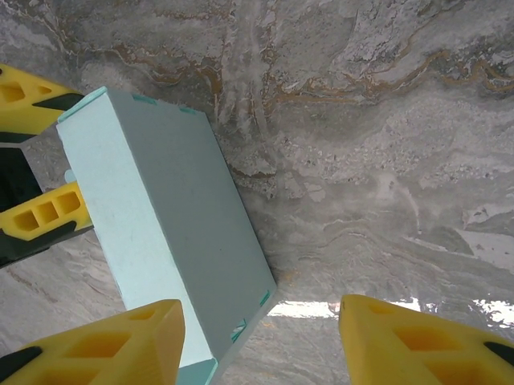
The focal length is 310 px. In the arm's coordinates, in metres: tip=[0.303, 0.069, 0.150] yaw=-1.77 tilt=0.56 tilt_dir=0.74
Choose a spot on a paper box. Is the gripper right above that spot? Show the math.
Paper box: at (161, 217)
Spot straight below the gripper: (351, 221)
Gap right in the image: about -0.074 m
Gap up in the image: about 0.016 m
Image right, in the arm's axes = (cos(yaw), sin(yaw)) = (cos(-1.77), sin(-1.77)) = (-0.198, -0.980)
Image up, in the arm's axes = (-sin(yaw), cos(yaw)) = (0.980, -0.198)
Move = gap right * image right + gap up * image up = -0.074 * (-0.198, -0.980) + 0.016 * (0.980, -0.198) = (0.030, 0.069) m
Goal = tip + move = (0.303, 0.069) + (0.030, 0.069) = (0.333, 0.138) m
Distance to move = sqrt(0.030^2 + 0.069^2) = 0.075 m
Lined up (within 0.02 m)? 0.075 >= 0.02, so no
